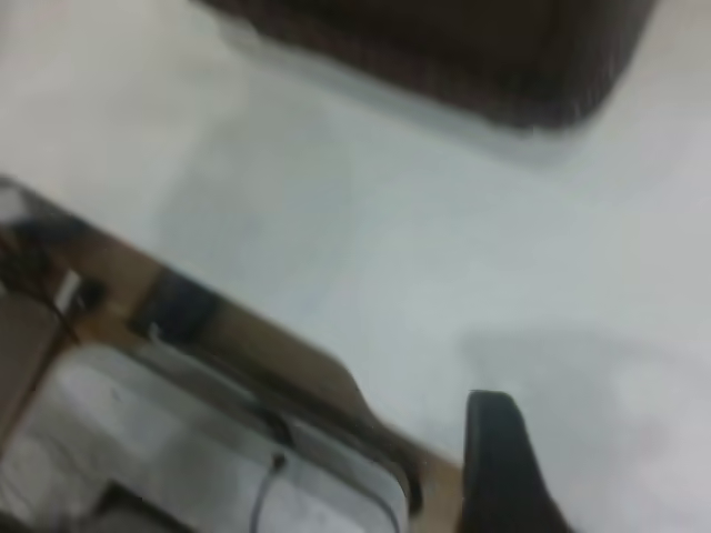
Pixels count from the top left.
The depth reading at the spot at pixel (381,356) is 538 mm.
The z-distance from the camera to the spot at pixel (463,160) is 548 mm.
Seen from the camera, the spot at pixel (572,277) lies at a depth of 523 mm.
